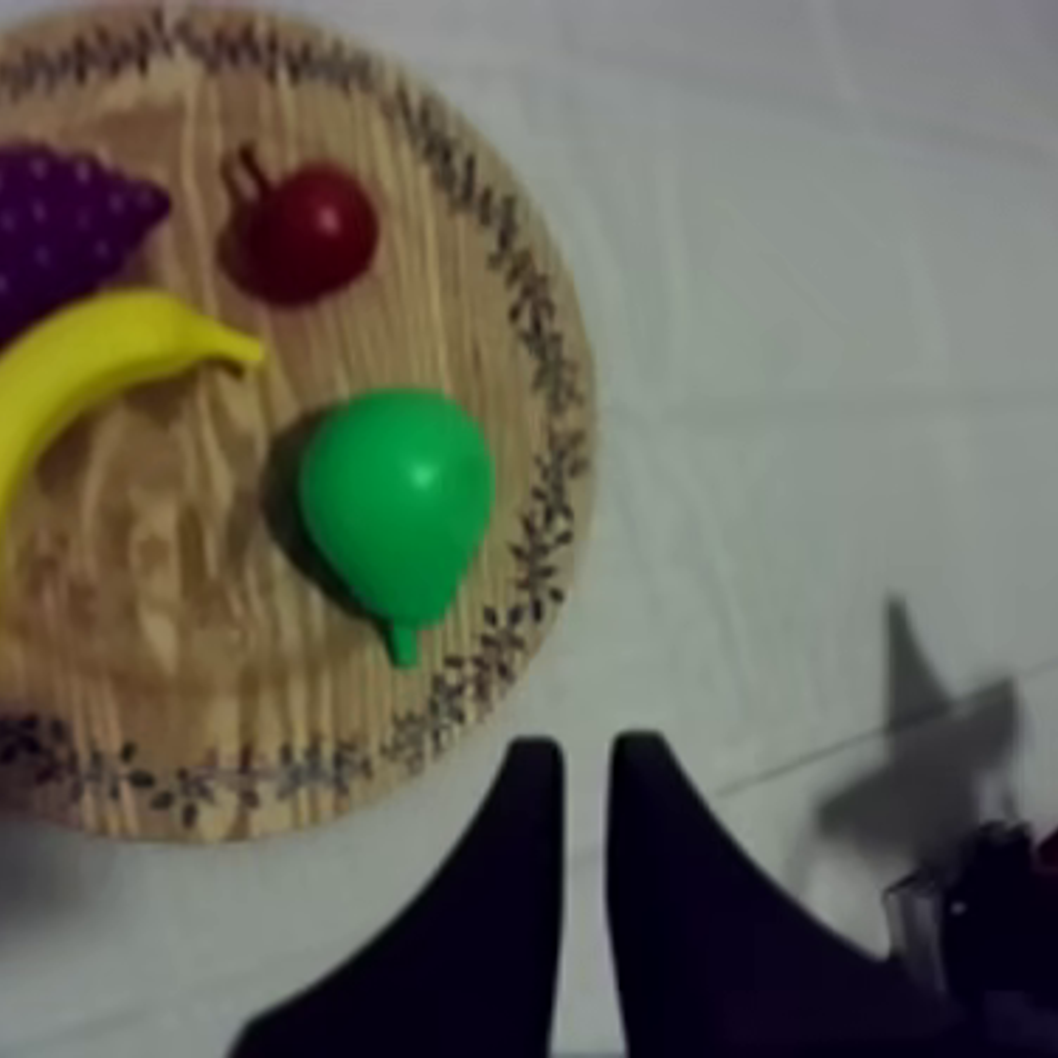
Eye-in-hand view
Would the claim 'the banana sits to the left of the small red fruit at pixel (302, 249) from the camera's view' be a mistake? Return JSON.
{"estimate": "no"}
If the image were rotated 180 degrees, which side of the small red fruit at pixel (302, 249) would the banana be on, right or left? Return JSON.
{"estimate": "right"}
